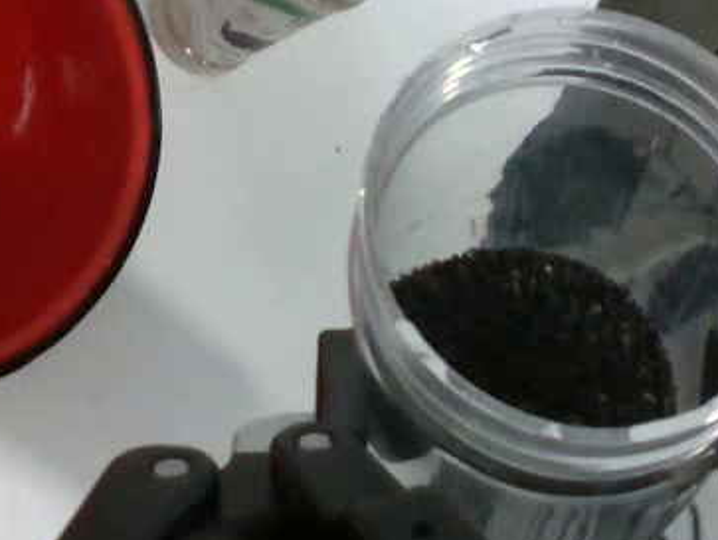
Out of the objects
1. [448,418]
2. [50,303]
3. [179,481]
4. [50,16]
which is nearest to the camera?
[179,481]

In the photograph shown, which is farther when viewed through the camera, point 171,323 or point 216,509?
point 171,323

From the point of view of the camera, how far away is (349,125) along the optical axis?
43.3 cm

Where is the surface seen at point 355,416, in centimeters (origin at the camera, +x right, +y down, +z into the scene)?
(-0.1, 1.9, 15.9)

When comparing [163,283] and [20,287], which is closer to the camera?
[20,287]

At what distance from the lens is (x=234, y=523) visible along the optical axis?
0.455 feet

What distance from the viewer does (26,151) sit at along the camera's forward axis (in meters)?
0.33

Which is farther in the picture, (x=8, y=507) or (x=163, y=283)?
(x=163, y=283)

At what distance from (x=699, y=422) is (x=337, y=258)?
0.27m

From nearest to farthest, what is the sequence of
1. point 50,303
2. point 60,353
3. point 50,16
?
point 50,303 → point 50,16 → point 60,353

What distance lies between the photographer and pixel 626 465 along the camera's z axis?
0.16 metres

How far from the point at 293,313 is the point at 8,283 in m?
0.12

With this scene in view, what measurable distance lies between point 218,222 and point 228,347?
0.04 meters

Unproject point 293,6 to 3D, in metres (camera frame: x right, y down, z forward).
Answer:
(-0.019, -0.076, 0.345)

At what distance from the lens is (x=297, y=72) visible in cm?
42.2

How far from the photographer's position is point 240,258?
0.40 meters

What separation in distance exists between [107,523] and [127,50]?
0.21m

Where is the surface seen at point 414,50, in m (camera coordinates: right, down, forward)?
(0.021, -0.084, 0.456)

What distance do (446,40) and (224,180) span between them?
4.74 inches

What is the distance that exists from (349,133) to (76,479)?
15.8 centimetres

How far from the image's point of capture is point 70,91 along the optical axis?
32.6cm

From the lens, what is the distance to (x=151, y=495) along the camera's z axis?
0.439 feet

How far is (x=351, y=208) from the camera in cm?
42.9
